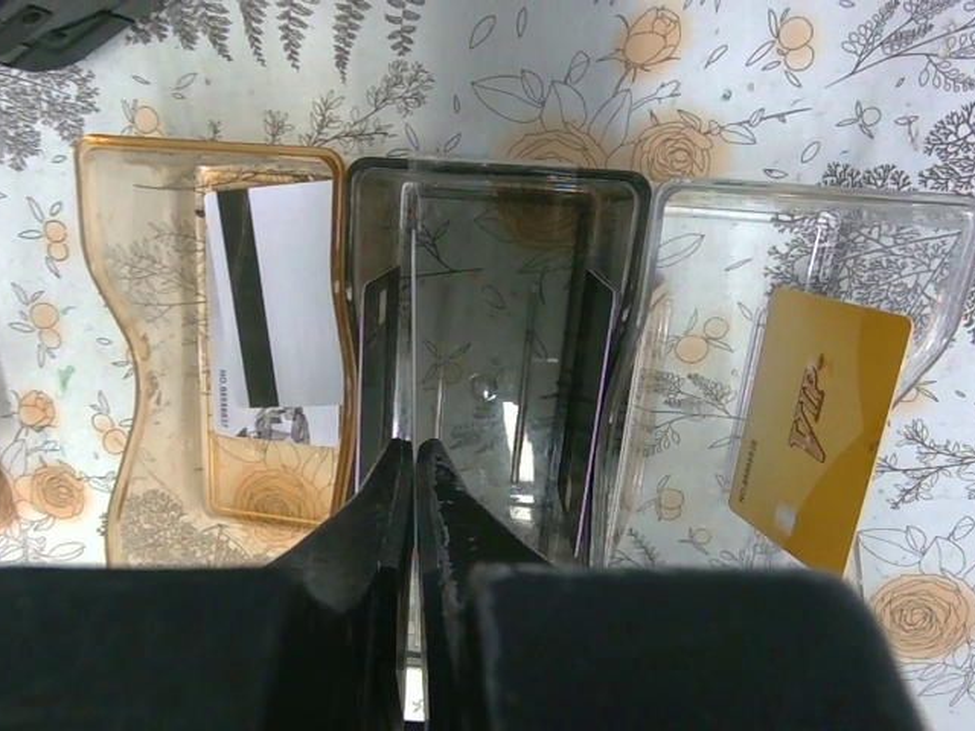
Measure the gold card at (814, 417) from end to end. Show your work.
True span ≈ 8.4 cm
Opposite edges: (783, 547), (843, 302)
Span in the image = √((843 - 783)² + (547 - 302)²) = 252 px
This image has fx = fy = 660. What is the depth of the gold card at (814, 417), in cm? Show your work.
Distance = focal length · true span / span in the image = 660 · 8.4 / 252 = 22.0 cm
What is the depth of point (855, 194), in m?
0.218
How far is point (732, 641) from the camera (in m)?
0.031
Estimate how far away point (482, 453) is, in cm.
26.3
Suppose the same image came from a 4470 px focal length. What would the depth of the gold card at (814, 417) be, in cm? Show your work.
Distance = focal length · true span / span in the image = 4470 · 8.4 / 252 = 149.0 cm
